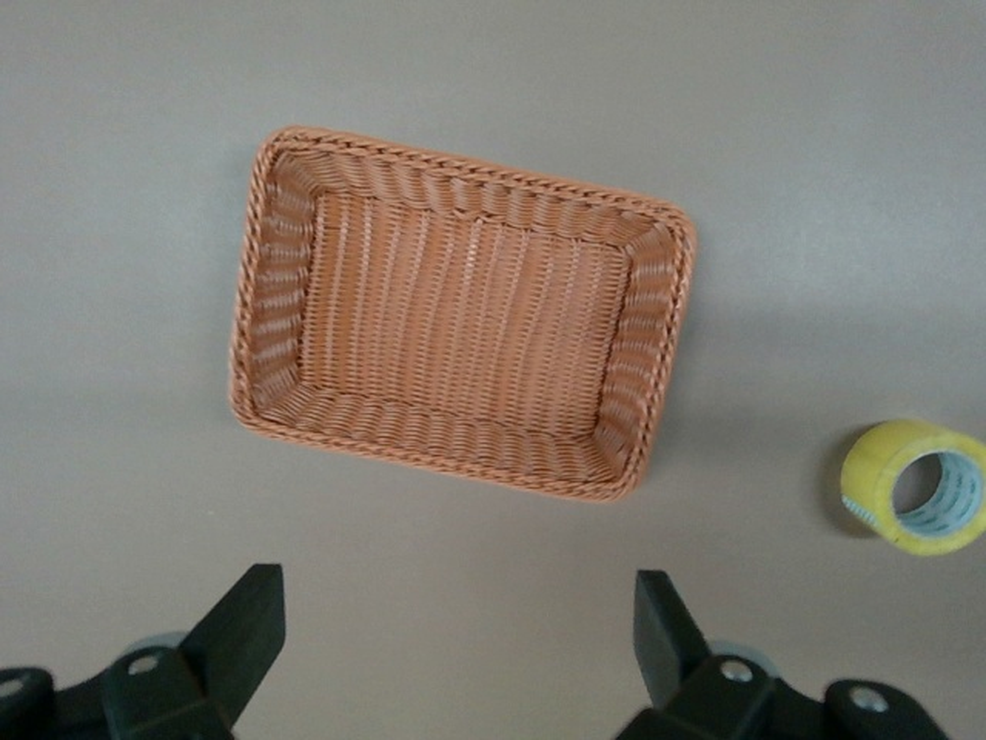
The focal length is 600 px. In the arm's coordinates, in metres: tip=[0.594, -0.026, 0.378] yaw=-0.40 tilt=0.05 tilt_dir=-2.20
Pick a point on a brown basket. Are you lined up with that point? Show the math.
Brown basket: at (278, 309)
Spot straight below the gripper: (491, 387)
Gap right in the image ≈ -0.179 m
Gap up in the image ≈ 0.074 m
Image right, in the arm's axes = (cos(yaw), sin(yaw)) = (cos(-0.40), sin(-0.40)) = (0.921, -0.389)
Image up, in the arm's axes = (-sin(yaw), cos(yaw)) = (0.389, 0.921)
Move = gap right * image right + gap up * image up = -0.179 * (0.921, -0.389) + 0.074 * (0.389, 0.921) = (-0.136, 0.138) m
Goal = tip + move = (0.594, -0.026) + (-0.136, 0.138) = (0.458, 0.112) m
Length of the move = sqrt((-0.136)^2 + 0.138^2) = 0.194 m
Lined up (within 0.02 m)? 0.194 >= 0.02, so no
